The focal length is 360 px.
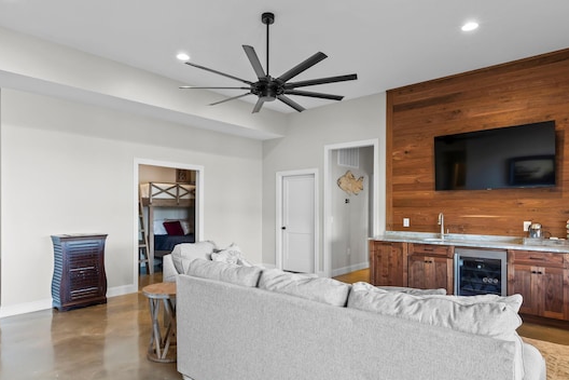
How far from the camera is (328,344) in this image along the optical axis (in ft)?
5.73

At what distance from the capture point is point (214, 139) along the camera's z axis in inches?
264

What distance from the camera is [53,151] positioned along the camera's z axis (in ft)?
15.1

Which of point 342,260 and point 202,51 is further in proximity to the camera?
point 342,260

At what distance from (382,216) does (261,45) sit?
3.13 meters

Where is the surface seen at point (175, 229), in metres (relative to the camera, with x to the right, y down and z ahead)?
(-2.47, 0.89, 8.01)

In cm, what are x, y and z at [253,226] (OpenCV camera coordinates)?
(-64, 75, 735)

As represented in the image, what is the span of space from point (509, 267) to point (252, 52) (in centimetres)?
362

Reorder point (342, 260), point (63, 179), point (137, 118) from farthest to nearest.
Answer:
point (342, 260)
point (137, 118)
point (63, 179)

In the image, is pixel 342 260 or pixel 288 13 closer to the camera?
pixel 288 13

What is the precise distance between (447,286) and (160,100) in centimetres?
454

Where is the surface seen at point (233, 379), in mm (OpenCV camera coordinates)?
(-320, 1177, 2178)

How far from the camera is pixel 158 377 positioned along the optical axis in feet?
8.77

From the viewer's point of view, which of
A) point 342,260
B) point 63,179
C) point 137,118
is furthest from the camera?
point 342,260

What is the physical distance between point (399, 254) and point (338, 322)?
348 cm

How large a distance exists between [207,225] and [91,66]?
318 centimetres

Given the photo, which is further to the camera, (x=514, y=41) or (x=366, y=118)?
(x=366, y=118)

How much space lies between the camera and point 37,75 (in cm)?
392

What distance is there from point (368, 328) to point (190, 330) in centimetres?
139

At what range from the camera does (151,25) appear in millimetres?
3684

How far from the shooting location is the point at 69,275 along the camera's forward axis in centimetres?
439

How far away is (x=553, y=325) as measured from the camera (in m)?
3.99

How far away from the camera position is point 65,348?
322 cm
